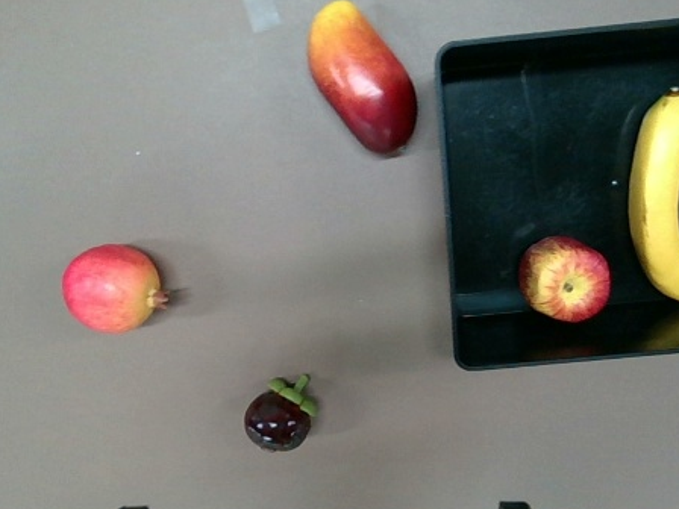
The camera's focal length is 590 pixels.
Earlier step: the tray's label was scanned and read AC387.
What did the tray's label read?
It read AC387.

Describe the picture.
Several fruits are seen from above on a grey-brown surface, with some lying loose and others in a black tray on the right.

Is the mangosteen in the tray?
No, it's outside the tray.

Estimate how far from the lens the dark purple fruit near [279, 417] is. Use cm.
52.5

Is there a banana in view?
Yes, a yellow banana is partly visible at the right edge.

